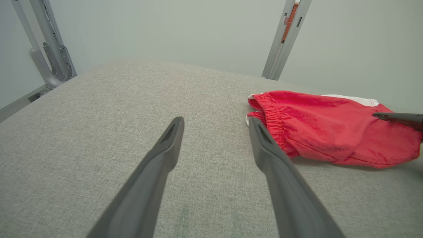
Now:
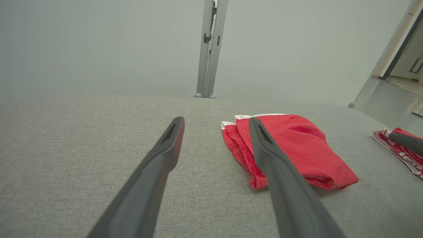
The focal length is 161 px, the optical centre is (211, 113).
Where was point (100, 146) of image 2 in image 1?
[193, 107]
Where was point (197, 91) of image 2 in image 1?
[263, 74]
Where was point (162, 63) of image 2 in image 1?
[234, 42]
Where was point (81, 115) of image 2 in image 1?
[173, 78]
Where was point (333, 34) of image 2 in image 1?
out of view
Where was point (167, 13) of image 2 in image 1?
out of view
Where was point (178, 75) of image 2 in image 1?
[247, 56]
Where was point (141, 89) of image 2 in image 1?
[209, 65]
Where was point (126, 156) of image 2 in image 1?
[216, 119]
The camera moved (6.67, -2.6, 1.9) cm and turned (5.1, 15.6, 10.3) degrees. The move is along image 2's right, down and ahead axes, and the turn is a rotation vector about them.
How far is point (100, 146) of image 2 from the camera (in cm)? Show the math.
Match in image 1: (193, 107)
Lens distortion: small
Corrected for the turn = (193, 107) rotated by (-5.1, -15.6, -10.3) degrees = (147, 129)
Disparity in x = 147 − 100 = 47 px
Pixels from centre = 147 − 211 = -64 px
Depth = (focal length × move right − pixels from centre × move ahead) ÷ disparity = (161 × 6.67 − (-64) × 1.9) ÷ 47 = (1073.87 − (-121.6)) ÷ 47 = 1195.47 ÷ 47 = 25.4 cm
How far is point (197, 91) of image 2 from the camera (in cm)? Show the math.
Match in image 1: (263, 74)
Lens distortion: small
Corrected for the turn = (263, 74) rotated by (-5.1, -15.6, -10.3) degrees = (211, 86)
Disparity in x = 211 − 197 = 14 px
Pixels from centre = 211 − 211 = 0 px
Depth = (focal length × move right − pixels from centre × move ahead) ÷ disparity = (161 × 6.67 − 0 × 1.9) ÷ 14 = (1073.87 − 0) ÷ 14 = 1073.87 ÷ 14 = 76.7 cm
